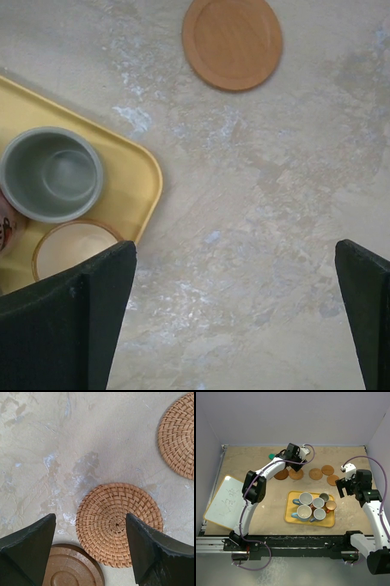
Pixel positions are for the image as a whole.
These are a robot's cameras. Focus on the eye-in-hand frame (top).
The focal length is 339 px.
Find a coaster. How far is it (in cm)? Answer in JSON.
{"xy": [232, 41], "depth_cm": 29.8}
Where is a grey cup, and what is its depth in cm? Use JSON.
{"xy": [50, 174], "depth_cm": 27.1}
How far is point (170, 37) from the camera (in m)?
0.291
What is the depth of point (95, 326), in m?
0.107
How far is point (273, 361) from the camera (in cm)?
34.3
